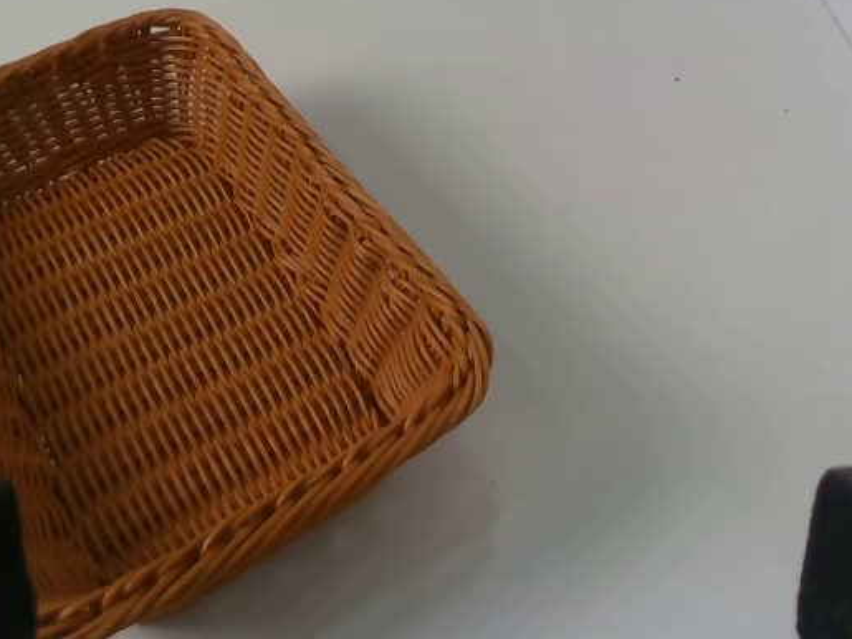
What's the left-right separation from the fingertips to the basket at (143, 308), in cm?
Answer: left by 11.3 centimetres
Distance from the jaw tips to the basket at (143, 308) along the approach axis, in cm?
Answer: 32.2 centimetres
